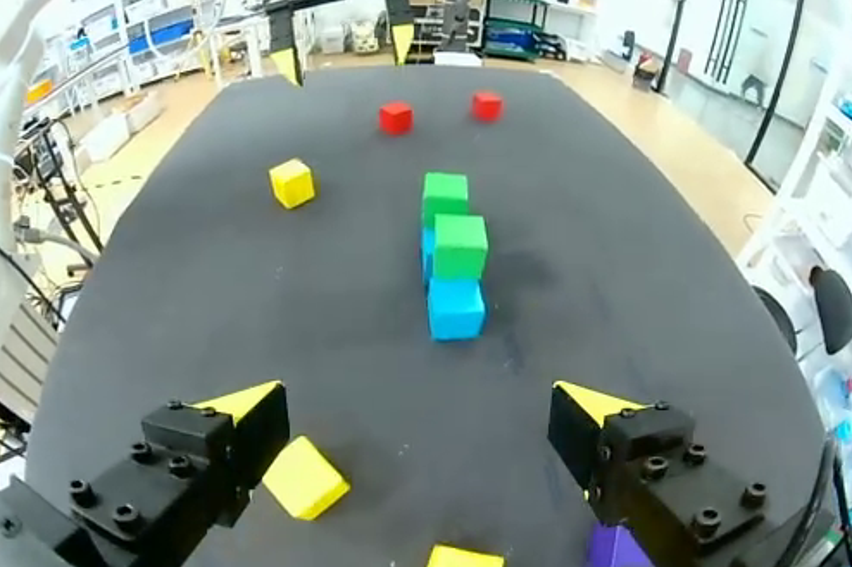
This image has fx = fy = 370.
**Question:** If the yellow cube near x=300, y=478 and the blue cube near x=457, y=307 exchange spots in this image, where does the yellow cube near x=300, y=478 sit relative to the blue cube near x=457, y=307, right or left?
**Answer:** right

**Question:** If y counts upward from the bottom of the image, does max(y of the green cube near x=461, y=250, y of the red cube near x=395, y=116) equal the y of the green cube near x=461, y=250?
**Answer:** no

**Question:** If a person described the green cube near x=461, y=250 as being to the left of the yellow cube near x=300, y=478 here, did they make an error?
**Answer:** yes

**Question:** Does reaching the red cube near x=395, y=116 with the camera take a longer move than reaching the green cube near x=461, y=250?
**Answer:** yes

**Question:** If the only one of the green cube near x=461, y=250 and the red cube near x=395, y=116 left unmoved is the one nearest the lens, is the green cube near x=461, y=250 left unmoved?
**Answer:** yes

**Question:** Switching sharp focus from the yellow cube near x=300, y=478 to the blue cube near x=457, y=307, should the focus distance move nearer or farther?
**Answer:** farther

